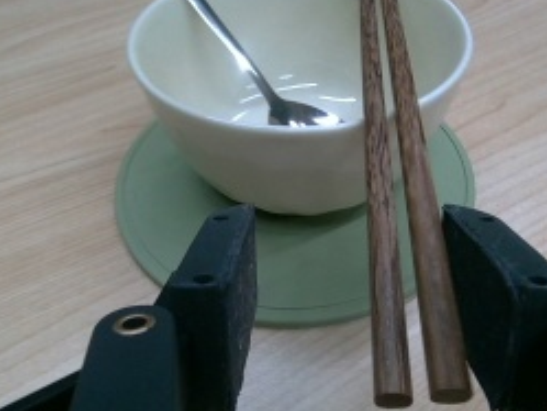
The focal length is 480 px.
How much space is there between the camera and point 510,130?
234 millimetres

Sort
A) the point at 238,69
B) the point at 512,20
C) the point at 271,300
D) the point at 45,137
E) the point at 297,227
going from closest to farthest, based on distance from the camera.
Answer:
the point at 271,300 < the point at 297,227 < the point at 238,69 < the point at 45,137 < the point at 512,20

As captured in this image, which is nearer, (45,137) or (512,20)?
(45,137)

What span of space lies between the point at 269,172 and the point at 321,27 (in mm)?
104

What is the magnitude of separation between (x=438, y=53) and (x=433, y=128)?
0.133ft

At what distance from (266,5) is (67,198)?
0.125 meters

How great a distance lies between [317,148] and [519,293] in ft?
0.259

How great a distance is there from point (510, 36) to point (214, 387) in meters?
0.303

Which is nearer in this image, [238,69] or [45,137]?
[238,69]

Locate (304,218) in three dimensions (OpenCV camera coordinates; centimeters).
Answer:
(1.3, 0.6, 19.6)

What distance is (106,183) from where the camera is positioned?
0.224m

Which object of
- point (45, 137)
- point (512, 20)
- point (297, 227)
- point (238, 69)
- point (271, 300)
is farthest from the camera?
point (512, 20)

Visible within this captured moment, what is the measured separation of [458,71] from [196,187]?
118 millimetres

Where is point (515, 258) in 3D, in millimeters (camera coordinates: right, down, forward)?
(40, 9, 75)

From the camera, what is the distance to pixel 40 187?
22.5cm

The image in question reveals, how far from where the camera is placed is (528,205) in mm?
200

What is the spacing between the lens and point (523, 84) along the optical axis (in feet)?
0.853

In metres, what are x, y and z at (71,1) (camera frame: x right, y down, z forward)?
(-0.145, -0.147, 0.354)

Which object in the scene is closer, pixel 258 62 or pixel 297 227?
pixel 297 227

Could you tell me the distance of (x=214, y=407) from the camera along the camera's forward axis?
0.078m

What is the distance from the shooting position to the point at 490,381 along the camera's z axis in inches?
3.03

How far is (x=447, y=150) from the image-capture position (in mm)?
220

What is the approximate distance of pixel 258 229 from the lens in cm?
19.4
